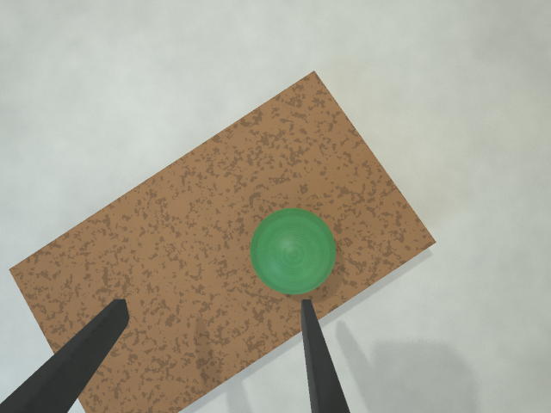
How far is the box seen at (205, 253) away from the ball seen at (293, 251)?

6.2cm or so.

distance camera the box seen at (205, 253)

That's 14.8cm.

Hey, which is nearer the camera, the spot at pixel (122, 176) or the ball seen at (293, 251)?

It looks like the ball seen at (293, 251) is nearer.

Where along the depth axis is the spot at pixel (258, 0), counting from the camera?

18.6cm from the camera.

